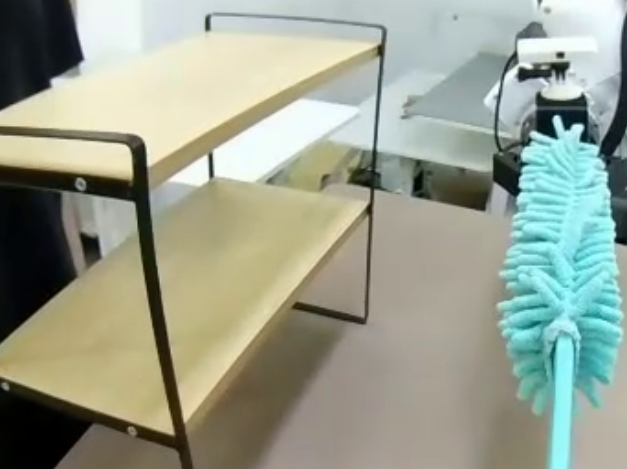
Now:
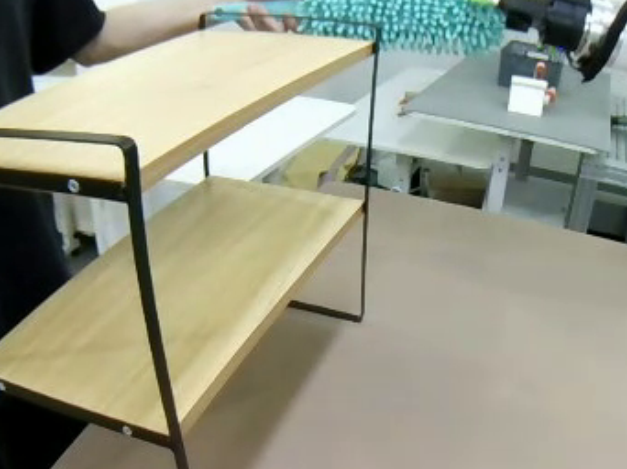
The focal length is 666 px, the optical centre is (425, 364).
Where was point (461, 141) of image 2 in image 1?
[463, 144]
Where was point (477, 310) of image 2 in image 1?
[481, 312]
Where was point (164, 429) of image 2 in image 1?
[169, 429]
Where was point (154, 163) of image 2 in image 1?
[161, 163]
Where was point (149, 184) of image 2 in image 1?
[156, 183]
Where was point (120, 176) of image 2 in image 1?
[127, 174]
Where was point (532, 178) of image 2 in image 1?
hidden
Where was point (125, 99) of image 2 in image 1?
[132, 100]
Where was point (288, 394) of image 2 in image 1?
[293, 396]
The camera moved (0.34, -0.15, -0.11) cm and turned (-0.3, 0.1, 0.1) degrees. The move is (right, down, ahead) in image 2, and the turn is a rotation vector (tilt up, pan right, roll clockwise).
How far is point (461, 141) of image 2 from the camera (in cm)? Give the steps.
In image 1: (463, 144)
Lens distortion: too large to triangulate
Estimated depth: about 213.7 cm
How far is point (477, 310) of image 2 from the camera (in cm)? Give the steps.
In image 1: (481, 312)
Lens distortion: small
Without the rotation = (481, 312) rotated by (0.3, -0.1, -0.1) degrees = (480, 308)
Disparity in x = 480 - 477 = 3 px, too small to triangulate
Estimated depth: about 87.2 cm
